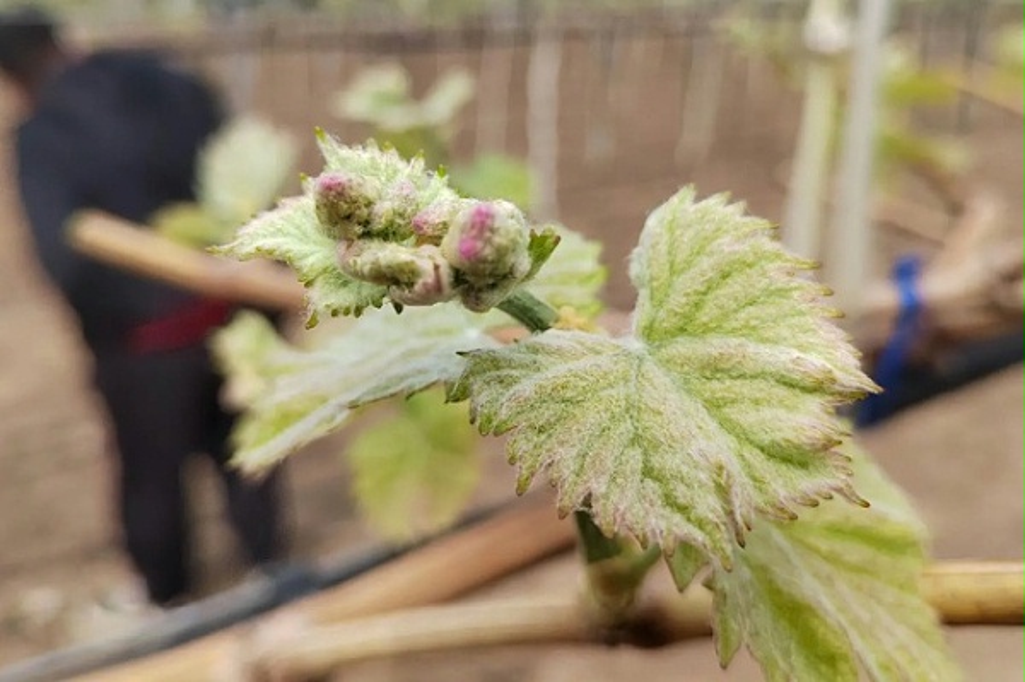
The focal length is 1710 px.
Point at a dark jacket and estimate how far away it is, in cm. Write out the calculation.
Pixel: (113, 171)
Endpoints: (89, 342), (127, 52)
Size in pixels = √((127 - 89)² + (342 - 52)²) = 292 px
Real size ≈ 80.6 cm
Depth = focal length · real size / size in pixels = 1710 · 80.6 / 292 = 472.0 cm
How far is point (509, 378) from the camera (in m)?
1.569
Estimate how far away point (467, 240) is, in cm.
149.7
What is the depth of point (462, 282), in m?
1.514
